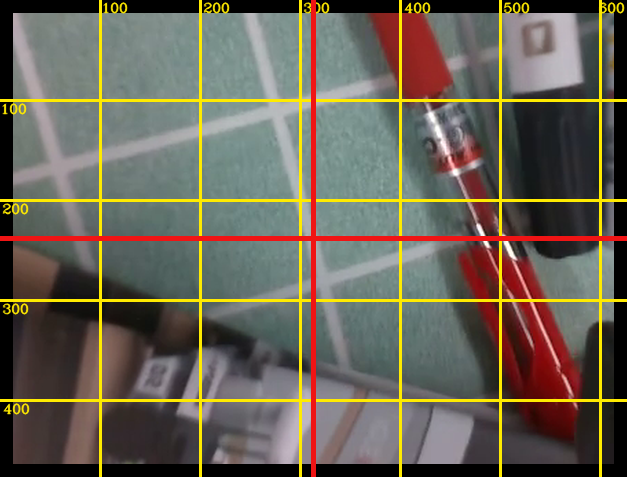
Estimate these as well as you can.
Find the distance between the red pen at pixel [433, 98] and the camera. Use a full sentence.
The red pen at pixel [433, 98] has a depth from the camera of 17.1 centimeters.
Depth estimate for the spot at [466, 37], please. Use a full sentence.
The picture puts the spot at [466, 37] at a depth of 18.2 centimeters.
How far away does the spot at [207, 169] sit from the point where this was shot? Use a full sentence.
The spot at [207, 169] has a depth from the camera of 17.6 centimeters.
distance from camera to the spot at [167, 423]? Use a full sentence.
The distance from the camera to the spot at [167, 423] is 16.1 centimeters.
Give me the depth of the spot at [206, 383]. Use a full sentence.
Relative to the camera, the spot at [206, 383] sits at a depth of 16.1 centimeters.
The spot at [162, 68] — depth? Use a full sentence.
The distance from the camera to the spot at [162, 68] is 17.2 centimeters.
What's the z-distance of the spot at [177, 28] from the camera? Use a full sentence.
The camera sees the spot at [177, 28] at a depth of 17.2 centimeters.
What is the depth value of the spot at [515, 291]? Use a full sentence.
The picture puts the spot at [515, 291] at a depth of 17.9 centimeters.
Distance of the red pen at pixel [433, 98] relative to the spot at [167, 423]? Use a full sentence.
Measured point to point, the spot at [167, 423] and the red pen at pixel [433, 98] are 8.4 centimeters apart.
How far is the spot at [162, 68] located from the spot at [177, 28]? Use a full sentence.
The distance from the spot at [162, 68] to the spot at [177, 28] is 0.9 centimeters.
